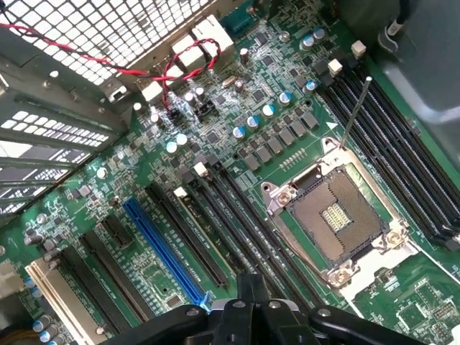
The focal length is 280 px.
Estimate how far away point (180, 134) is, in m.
0.20
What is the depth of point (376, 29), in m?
0.19
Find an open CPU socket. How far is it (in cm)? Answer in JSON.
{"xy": [338, 215], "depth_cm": 21.0}
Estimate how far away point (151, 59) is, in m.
0.19
